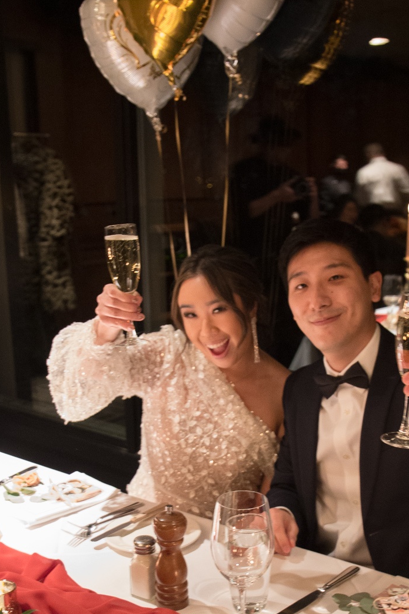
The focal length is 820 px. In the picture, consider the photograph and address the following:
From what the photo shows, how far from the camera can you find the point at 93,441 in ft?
12.0

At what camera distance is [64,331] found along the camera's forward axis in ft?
8.32

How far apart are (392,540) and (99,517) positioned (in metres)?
0.68

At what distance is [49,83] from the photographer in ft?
12.6

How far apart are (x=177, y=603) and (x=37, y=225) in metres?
2.85

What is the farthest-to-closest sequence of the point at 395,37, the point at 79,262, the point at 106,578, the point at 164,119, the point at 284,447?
the point at 79,262 → the point at 164,119 → the point at 395,37 → the point at 284,447 → the point at 106,578

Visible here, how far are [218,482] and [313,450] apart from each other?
49 centimetres

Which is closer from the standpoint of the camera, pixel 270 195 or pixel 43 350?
pixel 270 195

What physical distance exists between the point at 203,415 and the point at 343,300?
0.60m

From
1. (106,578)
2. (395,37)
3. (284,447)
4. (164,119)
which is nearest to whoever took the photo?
(106,578)

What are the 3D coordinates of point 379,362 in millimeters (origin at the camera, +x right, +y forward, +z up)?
(420, 1953, -133)

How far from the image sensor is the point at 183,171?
310 centimetres

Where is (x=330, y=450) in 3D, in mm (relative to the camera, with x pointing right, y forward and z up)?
(306, 1964, -347)

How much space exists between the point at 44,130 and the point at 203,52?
1256mm

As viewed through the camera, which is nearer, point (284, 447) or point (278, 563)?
point (278, 563)

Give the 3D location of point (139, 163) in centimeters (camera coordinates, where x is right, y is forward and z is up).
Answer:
(-25, 328, 54)

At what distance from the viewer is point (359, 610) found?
1.32 metres

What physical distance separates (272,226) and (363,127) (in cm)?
45

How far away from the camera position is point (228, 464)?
2.36 metres

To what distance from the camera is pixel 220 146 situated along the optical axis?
2.95 metres

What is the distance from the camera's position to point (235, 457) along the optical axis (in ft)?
7.74

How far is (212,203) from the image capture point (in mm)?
3005
